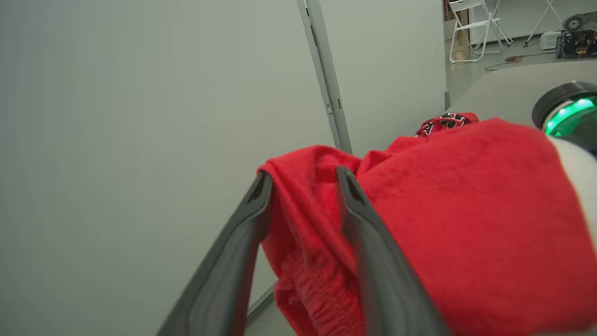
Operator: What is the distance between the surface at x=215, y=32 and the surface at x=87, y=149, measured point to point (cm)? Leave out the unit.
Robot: 34
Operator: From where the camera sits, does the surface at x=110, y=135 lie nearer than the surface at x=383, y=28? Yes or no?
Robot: Yes
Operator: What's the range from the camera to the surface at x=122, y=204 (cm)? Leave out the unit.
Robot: 43
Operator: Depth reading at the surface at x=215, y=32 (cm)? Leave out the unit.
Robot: 49
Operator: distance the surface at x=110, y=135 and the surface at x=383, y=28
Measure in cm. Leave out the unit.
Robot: 95
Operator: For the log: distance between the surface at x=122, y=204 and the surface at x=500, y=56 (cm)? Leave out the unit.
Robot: 390
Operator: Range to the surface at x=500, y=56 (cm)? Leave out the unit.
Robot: 271
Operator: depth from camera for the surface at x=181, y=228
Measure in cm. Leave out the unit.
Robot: 50
